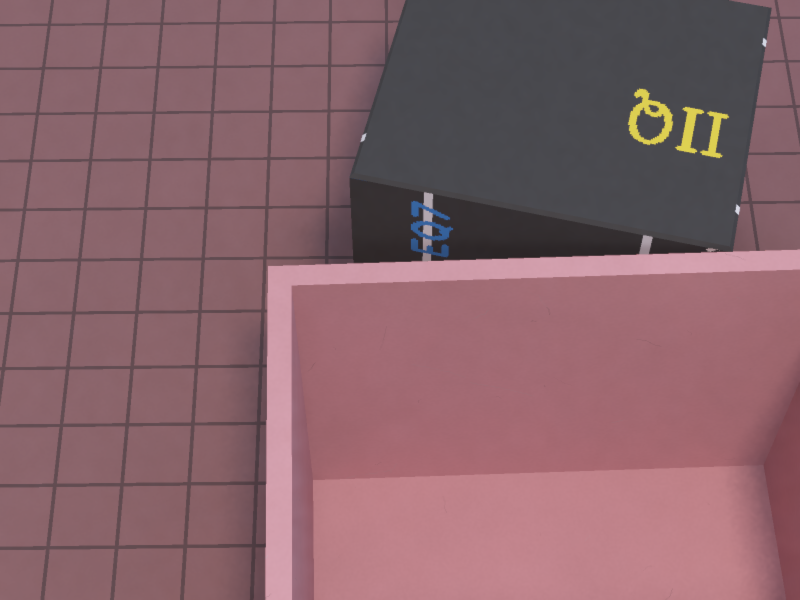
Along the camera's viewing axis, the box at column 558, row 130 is 0.338 metres out.
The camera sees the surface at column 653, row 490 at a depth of 0.381 metres.
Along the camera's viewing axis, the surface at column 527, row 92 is 0.343 metres out.
